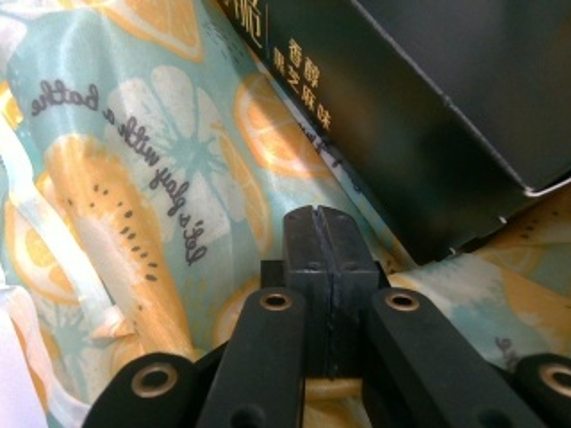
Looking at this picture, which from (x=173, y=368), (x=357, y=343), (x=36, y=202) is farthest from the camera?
(x=36, y=202)

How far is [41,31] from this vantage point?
0.077 m

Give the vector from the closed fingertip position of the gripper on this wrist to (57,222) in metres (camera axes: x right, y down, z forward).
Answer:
(-0.075, -0.006, 0.000)

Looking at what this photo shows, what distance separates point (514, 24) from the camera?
3.22 inches

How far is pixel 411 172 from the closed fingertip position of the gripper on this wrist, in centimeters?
3.5

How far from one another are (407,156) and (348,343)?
45 mm

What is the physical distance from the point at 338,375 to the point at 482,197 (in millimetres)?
47

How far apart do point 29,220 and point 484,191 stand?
0.121 meters

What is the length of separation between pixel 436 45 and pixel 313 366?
71 mm

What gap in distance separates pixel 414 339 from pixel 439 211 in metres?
0.041

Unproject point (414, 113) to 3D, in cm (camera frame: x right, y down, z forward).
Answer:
(2.8, -2.1, 8.3)

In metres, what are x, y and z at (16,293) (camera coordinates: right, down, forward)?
(-0.076, 0.022, 0.107)

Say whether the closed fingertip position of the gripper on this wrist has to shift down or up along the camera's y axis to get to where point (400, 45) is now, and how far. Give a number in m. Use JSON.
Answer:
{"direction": "up", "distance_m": 0.043}

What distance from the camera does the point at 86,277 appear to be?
4.22 inches

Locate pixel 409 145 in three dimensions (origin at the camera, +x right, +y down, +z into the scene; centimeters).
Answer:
(2.8, -1.6, 8.9)

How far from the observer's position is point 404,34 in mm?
79

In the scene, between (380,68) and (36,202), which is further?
(36,202)

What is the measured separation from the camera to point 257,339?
6.2 cm

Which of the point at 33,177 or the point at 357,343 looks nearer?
the point at 357,343

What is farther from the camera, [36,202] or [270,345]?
[36,202]

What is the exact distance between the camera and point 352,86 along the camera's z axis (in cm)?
9.6

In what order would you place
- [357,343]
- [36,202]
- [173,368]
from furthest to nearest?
[36,202]
[357,343]
[173,368]

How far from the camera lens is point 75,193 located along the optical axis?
0.077 m

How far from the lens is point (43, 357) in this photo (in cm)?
10.2

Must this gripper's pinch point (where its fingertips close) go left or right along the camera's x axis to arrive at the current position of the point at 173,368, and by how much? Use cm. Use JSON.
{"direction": "left", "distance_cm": 2.5}

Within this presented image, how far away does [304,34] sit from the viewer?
10.2 centimetres

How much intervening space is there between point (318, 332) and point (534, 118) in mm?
59
